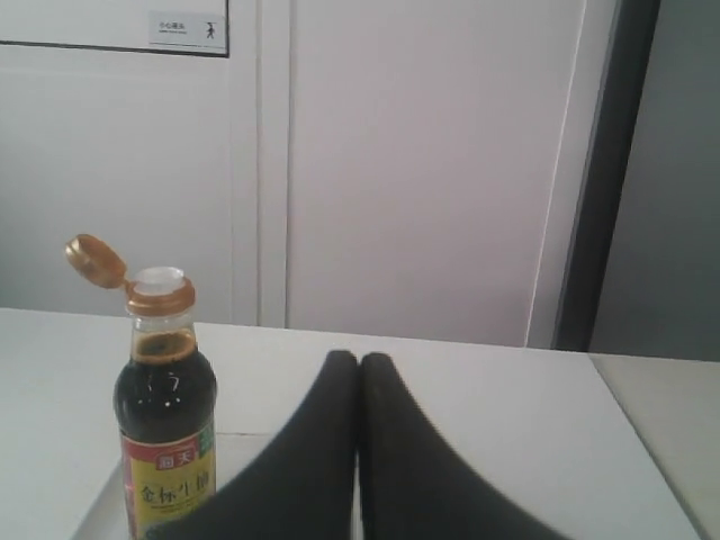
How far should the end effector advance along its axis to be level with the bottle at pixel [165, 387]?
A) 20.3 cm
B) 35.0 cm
A
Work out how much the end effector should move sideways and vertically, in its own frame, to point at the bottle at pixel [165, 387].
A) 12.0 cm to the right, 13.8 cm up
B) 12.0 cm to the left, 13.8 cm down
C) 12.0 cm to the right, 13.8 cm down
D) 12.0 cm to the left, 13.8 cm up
B
